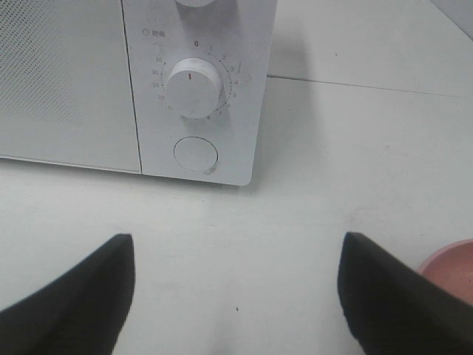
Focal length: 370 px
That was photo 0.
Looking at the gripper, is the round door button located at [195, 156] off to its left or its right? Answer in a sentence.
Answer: The lateral correction needed for the round door button located at [195, 156] is to the left.
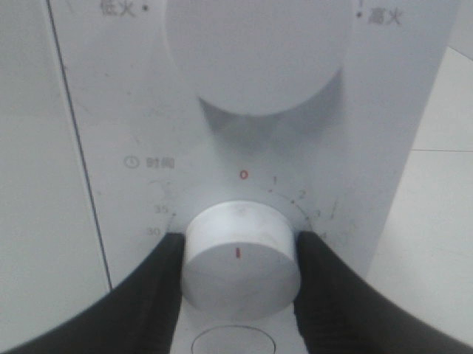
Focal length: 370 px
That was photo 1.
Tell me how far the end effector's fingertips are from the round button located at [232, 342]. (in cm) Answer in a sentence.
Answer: From the fingertips, the distance to the round button located at [232, 342] comes to 5.6cm.
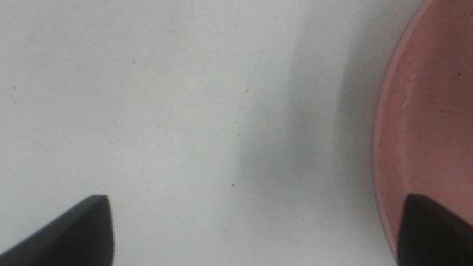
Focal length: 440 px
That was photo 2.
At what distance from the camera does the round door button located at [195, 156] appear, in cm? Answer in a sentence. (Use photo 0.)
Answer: The distance between the camera and the round door button located at [195, 156] comes out to 29.8cm.
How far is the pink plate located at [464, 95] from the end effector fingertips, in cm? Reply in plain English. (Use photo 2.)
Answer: Distance from the fingertips to the pink plate located at [464, 95]: 13.4cm.
